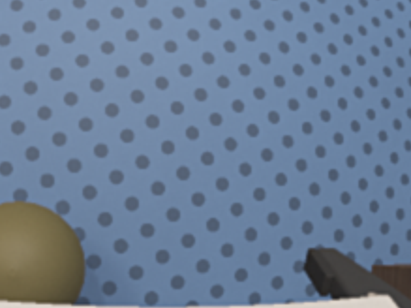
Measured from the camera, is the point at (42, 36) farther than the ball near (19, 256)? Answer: Yes.
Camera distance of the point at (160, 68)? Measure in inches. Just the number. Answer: 7.8
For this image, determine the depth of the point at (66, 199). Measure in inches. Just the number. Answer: 7.0
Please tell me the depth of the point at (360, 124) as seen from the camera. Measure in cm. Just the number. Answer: 22.4
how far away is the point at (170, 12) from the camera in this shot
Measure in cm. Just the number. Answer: 20.4
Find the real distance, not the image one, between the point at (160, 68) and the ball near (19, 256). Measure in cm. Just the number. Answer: 10.2
